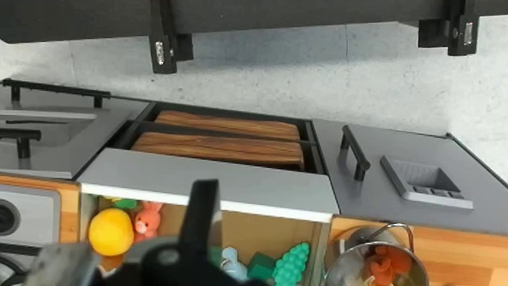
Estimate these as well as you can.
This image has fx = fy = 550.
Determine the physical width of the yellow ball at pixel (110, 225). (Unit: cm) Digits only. 5.7
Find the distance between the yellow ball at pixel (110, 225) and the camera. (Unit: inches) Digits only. 28.5
